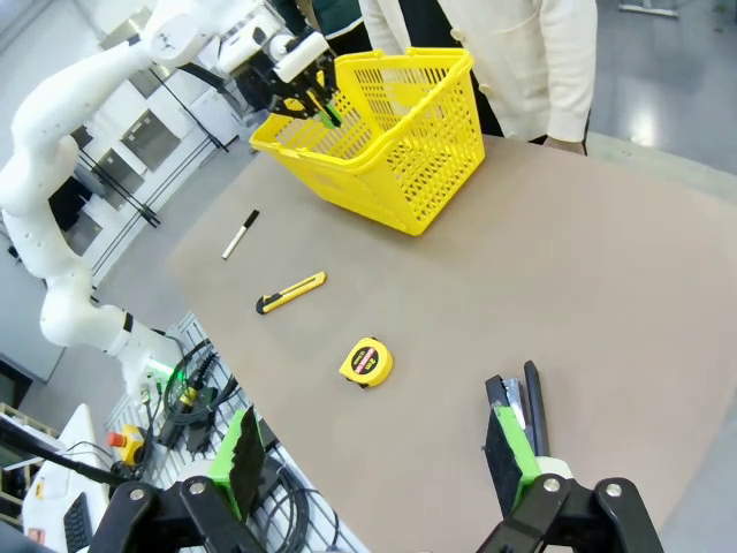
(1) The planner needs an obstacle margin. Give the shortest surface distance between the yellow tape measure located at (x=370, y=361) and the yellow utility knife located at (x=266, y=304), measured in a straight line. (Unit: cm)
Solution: 17 centimeters
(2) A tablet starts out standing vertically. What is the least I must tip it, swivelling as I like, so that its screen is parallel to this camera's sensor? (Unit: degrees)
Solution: 43 degrees
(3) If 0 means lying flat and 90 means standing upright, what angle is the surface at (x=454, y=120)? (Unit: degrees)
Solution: 83 degrees
